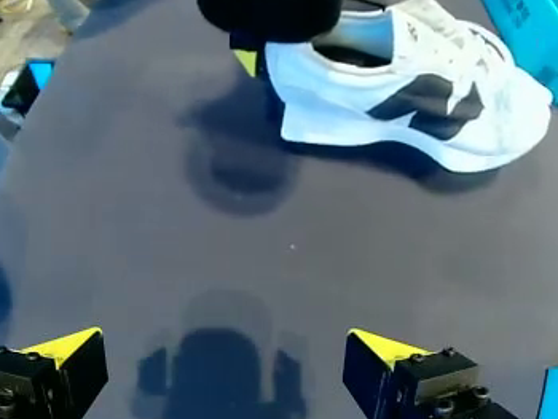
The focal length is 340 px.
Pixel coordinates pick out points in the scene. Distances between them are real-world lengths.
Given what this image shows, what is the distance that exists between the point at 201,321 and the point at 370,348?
0.181m

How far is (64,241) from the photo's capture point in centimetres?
25.3

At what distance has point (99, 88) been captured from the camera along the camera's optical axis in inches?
12.17

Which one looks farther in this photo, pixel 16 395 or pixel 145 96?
pixel 145 96

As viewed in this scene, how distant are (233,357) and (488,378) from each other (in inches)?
10.16

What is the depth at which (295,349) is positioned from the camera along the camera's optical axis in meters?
0.252

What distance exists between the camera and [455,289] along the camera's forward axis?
0.285 m

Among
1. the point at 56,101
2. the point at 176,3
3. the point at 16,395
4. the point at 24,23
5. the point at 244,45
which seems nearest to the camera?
the point at 16,395

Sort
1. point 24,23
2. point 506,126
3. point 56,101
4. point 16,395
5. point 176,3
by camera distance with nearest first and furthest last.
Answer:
1. point 16,395
2. point 506,126
3. point 56,101
4. point 176,3
5. point 24,23

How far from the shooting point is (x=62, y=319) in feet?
0.758

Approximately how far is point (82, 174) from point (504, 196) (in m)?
0.453

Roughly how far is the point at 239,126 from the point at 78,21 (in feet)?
5.009

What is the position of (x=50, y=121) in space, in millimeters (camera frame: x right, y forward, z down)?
(-241, 289, -97)

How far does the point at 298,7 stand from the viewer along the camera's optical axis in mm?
120

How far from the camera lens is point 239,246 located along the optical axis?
10.77 inches

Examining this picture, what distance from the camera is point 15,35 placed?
126.1cm

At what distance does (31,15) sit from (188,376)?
2.167 meters

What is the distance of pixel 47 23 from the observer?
129.5 centimetres

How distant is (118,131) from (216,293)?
0.183 m

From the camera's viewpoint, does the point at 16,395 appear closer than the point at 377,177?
Yes

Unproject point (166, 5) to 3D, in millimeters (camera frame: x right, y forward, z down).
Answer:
(-137, 363, -270)

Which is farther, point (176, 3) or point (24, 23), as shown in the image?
point (24, 23)

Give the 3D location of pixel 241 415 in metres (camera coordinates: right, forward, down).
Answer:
(-0.024, 0.229, 0.162)
